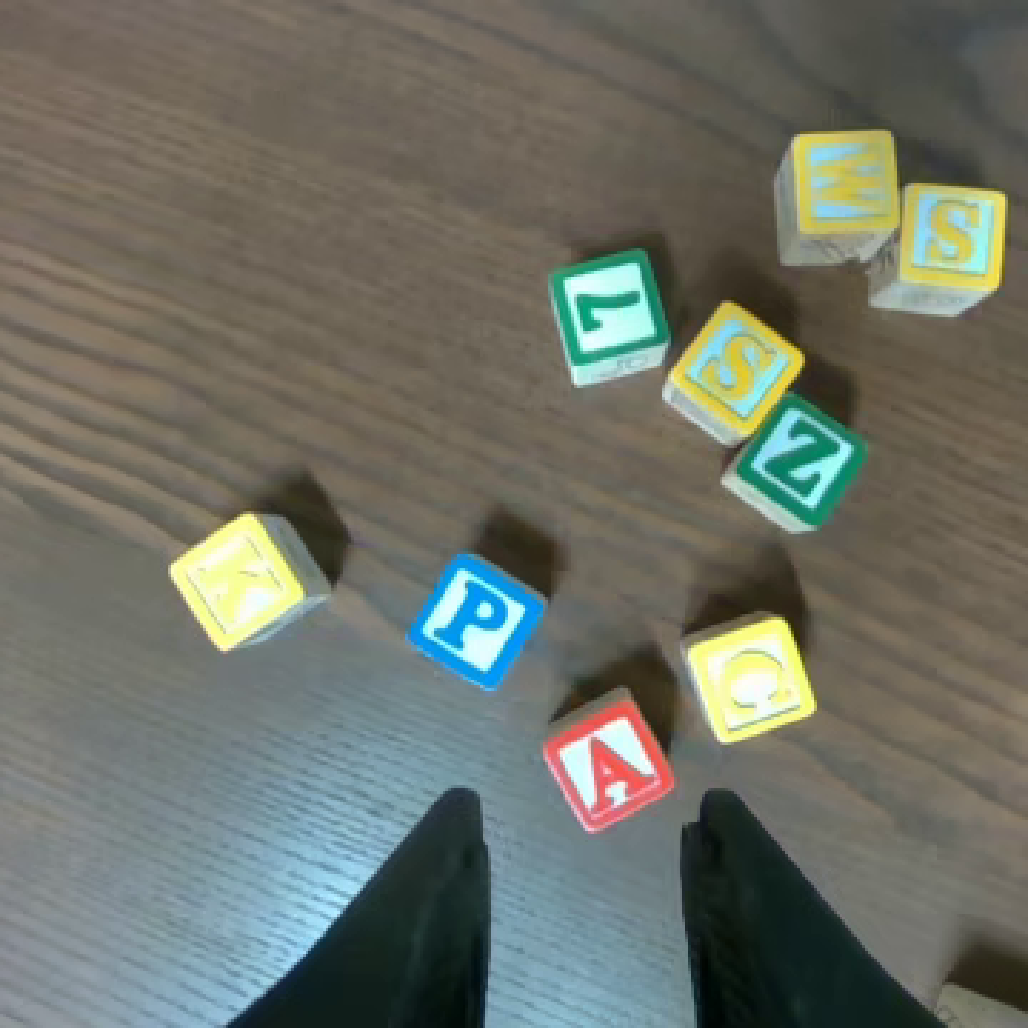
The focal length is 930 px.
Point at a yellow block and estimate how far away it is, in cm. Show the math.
Pixel: (746, 666)
Edge pixels: (730, 622), (766, 731)
Size in pixels = √((766 − 730)² + (731 − 622)²) = 115 px
Real size ≈ 3.3 cm
Depth = focal length × real size ÷ size in pixels = 930 × 3.3 ÷ 115 = 26.7 cm
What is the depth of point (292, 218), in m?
0.307
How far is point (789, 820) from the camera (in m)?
0.293
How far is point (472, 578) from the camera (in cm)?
26.8
